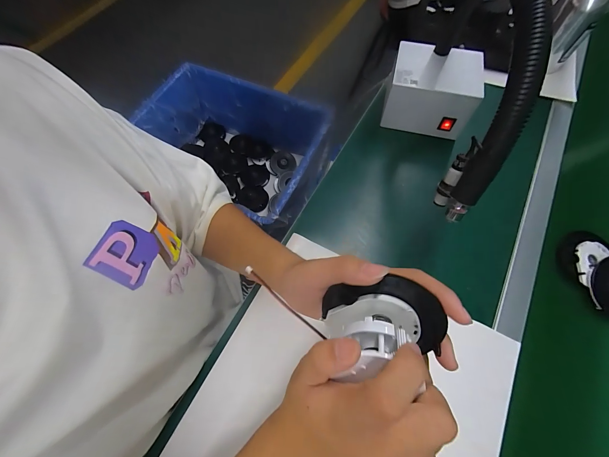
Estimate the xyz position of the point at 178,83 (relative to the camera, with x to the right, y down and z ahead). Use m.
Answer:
(-0.435, -0.500, 0.946)

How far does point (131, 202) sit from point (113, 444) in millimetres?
209

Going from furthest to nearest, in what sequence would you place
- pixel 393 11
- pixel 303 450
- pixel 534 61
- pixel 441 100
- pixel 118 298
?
pixel 393 11 → pixel 441 100 → pixel 534 61 → pixel 118 298 → pixel 303 450

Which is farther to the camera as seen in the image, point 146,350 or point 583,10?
point 583,10

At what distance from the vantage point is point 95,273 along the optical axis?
207 millimetres

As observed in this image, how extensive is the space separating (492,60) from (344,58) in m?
1.209

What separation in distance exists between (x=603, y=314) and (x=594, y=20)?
563 mm

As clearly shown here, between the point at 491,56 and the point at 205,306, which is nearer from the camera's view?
the point at 205,306

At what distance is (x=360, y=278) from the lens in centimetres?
19.4

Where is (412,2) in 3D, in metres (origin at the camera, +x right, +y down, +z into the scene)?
(0.417, -0.874, 1.064)

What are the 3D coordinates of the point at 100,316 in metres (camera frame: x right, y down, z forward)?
(-0.154, 0.066, 0.207)

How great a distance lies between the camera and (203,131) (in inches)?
41.55

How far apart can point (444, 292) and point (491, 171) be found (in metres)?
0.174

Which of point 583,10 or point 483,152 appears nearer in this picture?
point 483,152

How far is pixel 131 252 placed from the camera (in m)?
0.234

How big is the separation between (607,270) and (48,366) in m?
0.660

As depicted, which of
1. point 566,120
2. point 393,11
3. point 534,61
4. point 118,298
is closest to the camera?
point 118,298

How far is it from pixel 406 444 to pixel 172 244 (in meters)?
0.253

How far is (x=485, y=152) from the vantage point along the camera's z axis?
0.950ft

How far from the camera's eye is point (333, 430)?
0.170m

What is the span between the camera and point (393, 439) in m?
0.162

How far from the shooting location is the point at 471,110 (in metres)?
0.494

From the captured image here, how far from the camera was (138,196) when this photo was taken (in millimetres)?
241
